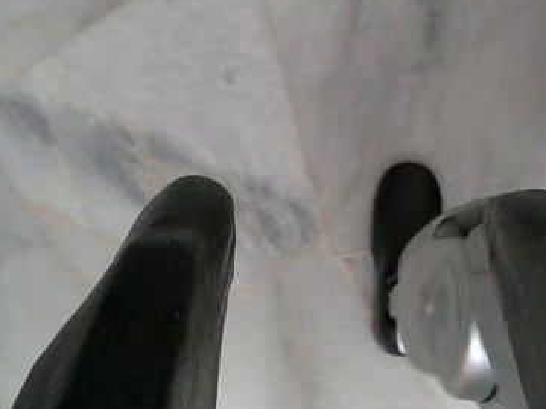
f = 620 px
Q1. Any idea how far the surface at 377,142 is from the surface at 247,377?
A1. Approximately 0.286 m.

Q2. Any idea how far the surface at 117,123 is from the surface at 307,136?
A2. Approximately 0.206 m.

Q3. Any idea how far the surface at 288,275 is from the surface at 262,125?
A3. Approximately 0.161 m.

Q4. How far is the surface at 262,125 from where the picture was taken?
A4. The camera is 0.652 m from the surface at 262,125.

Q5. Range to the surface at 300,189?
A5. About 0.651 m from the camera.

Q6. What is the distance between the camera and the surface at 307,136?
A6. That's 0.646 m.

